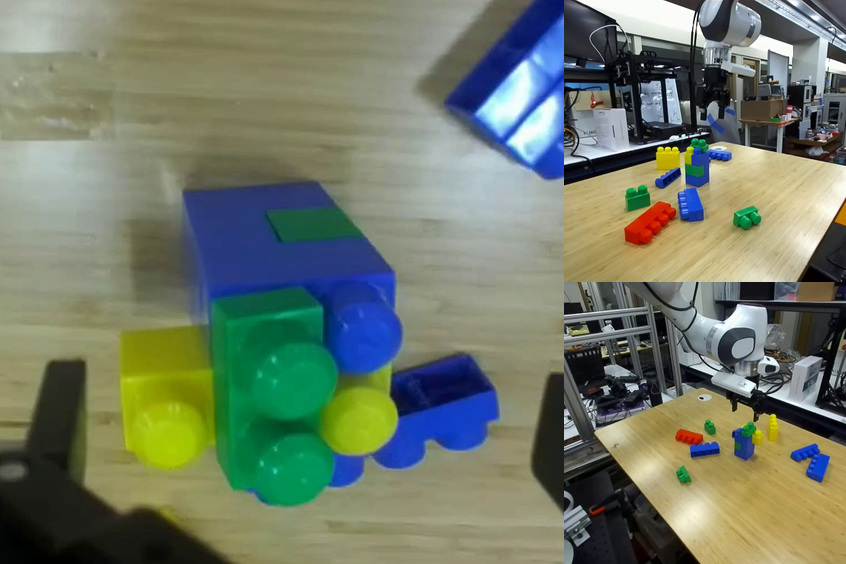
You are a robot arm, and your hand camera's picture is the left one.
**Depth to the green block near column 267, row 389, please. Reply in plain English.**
The camera is separated from the green block near column 267, row 389 by 9.1 inches.

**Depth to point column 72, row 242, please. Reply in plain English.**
The camera is separated from point column 72, row 242 by 14.6 inches.

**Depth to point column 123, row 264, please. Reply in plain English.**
The camera is separated from point column 123, row 264 by 14.9 inches.

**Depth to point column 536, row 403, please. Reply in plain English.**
The camera is separated from point column 536, row 403 by 17.5 inches.

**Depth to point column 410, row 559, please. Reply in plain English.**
The camera is separated from point column 410, row 559 by 18.7 inches.

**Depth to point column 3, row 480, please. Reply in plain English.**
The camera is separated from point column 3, row 480 by 4.2 inches.

